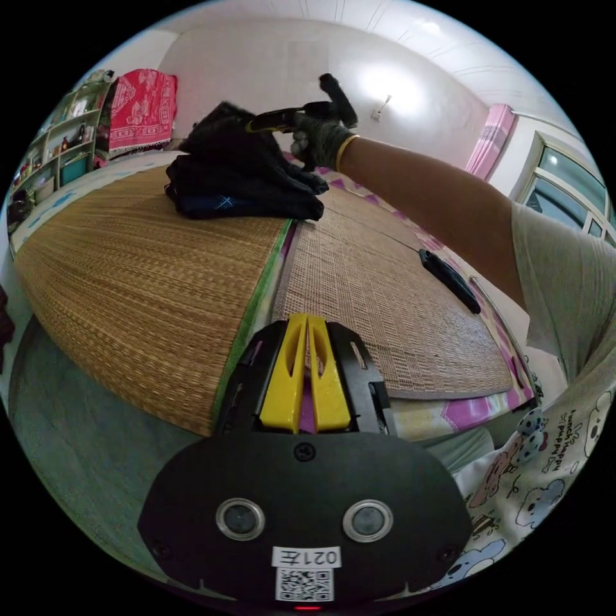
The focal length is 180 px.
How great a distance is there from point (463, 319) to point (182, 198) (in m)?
0.862

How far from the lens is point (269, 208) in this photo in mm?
384

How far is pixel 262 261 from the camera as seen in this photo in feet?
0.931

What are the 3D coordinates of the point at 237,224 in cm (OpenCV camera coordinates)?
(-16.0, -18.8, 33.7)

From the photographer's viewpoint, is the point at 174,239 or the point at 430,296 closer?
the point at 174,239

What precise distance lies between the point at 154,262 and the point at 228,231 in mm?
156

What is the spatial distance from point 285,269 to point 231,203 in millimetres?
204

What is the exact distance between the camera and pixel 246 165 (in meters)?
0.282

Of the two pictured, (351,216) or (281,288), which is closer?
(281,288)

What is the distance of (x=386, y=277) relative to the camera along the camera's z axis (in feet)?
1.440

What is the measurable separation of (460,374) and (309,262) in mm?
409

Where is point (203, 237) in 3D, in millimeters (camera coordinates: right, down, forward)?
(-199, -139, 278)

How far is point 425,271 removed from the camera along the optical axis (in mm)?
633

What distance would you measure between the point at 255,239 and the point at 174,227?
0.562 feet

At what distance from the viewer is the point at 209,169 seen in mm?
249

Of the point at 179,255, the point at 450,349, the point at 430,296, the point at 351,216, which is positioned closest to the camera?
the point at 179,255

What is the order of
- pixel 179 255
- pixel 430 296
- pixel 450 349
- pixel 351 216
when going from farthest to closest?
pixel 351 216 > pixel 430 296 > pixel 450 349 > pixel 179 255

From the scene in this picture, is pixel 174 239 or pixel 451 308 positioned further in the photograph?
pixel 451 308

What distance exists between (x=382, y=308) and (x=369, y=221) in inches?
27.51

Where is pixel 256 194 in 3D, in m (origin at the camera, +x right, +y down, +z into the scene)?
(-0.124, -0.264, 0.338)

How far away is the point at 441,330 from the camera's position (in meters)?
0.383

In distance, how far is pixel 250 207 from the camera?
1.175 ft

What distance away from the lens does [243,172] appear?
0.982 feet
